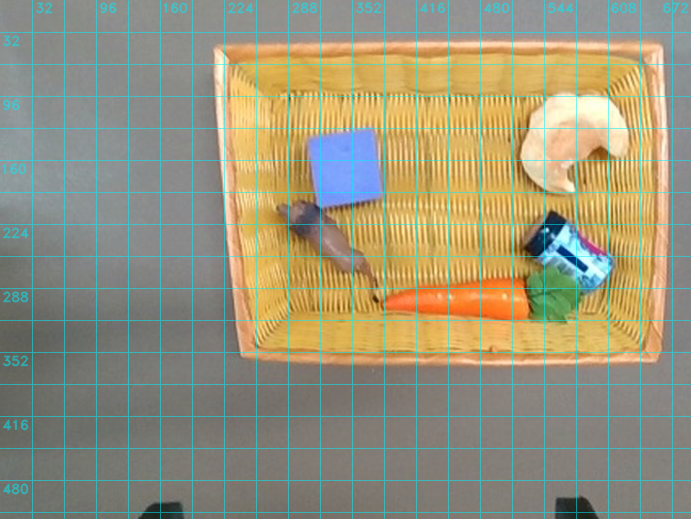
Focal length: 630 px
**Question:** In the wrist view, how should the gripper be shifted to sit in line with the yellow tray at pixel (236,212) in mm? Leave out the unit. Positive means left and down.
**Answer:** 147, -73

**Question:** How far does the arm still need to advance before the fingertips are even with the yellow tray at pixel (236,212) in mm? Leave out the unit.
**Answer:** 417

